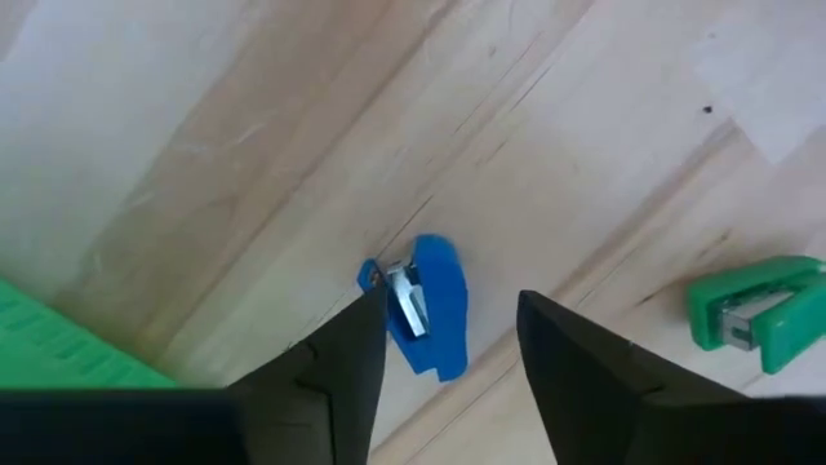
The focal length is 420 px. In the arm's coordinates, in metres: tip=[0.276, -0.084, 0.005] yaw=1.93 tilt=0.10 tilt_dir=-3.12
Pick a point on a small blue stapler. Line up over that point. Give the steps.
Small blue stapler: at (426, 308)
Spot straight below the gripper: (452, 301)
Error right in the picture ≈ -0.007 m
Error up in the picture ≈ -0.002 m
Picture right, in the arm's axes = (cos(yaw), sin(yaw)) = (cos(1.93), sin(1.93)) = (-0.352, 0.936)
Picture up, in the arm's axes = (-sin(yaw), cos(yaw)) = (-0.936, -0.352)
Move = error right · picture right + error up · picture up = -0.007 · (-0.352, 0.936) + (-0.002) · (-0.936, -0.352) = (0.004, -0.006) m
Target = tip + move = (0.276, -0.084) + (0.004, -0.006) = (0.280, -0.090) m
Distance to move = √(0.004² + (-0.006)²) = 0.007 m
Lined up already (within 0.02 m)? 0.007 < 0.02, so yes
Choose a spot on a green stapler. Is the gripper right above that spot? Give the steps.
Green stapler: at (756, 317)
Spot straight below the gripper: (452, 301)
Error right in the picture ≈ 0.077 m
Error up in the picture ≈ -0.001 m
Picture right, in the arm's axes = (cos(yaw), sin(yaw)) = (cos(1.93), sin(1.93)) = (-0.352, 0.936)
Picture up, in the arm's axes = (-sin(yaw), cos(yaw)) = (-0.936, -0.352)
Move = error right · picture right + error up · picture up = 0.077 · (-0.352, 0.936) + (-0.001) · (-0.936, -0.352) = (-0.026, 0.072) m
Target = tip + move = (0.276, -0.084) + (-0.026, 0.072) = (0.250, -0.012) m
Distance to move = √((-0.026)² + 0.072²) = 0.077 m
Lined up (within 0.02 m)? 0.077 ≥ 0.02, so no
